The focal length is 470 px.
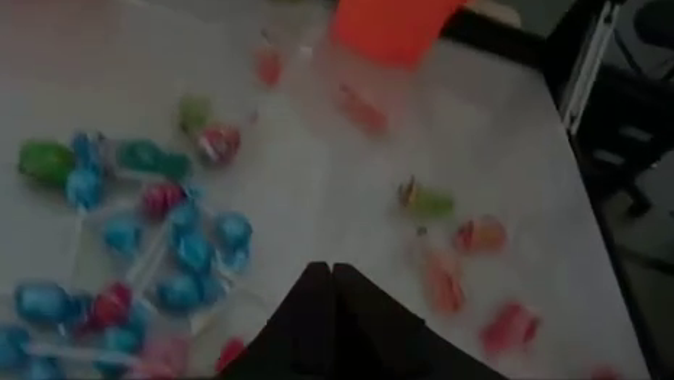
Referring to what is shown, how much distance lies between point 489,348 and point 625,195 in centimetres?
216.4

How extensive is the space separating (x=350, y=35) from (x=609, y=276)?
1.075ft

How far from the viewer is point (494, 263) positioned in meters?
0.37

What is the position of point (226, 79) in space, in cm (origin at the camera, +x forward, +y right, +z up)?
(40.7, -9.7, 9.7)

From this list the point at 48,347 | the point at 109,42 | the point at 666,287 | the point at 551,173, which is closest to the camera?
the point at 48,347

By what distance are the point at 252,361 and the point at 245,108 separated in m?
0.35

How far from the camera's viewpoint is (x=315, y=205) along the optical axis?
0.35 m

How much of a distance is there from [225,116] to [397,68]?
222 millimetres

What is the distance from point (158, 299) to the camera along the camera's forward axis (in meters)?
0.25

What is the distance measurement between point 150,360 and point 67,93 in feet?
0.73

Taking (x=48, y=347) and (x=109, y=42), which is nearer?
(x=48, y=347)

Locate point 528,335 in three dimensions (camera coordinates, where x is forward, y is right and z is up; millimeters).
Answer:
(324, 127, -98)

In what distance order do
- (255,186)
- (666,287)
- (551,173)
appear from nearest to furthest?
(255,186) < (551,173) < (666,287)

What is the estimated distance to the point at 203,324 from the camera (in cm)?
25.4

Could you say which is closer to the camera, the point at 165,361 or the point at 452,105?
the point at 165,361

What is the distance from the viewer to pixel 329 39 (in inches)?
20.08

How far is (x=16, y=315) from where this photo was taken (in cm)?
22.3

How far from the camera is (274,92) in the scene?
41.9cm

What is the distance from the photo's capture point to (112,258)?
261 mm

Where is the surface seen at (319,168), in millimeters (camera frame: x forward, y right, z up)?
(372, -15, 16)

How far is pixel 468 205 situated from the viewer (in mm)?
405

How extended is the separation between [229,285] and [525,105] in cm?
42.0

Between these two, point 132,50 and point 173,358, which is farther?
point 132,50
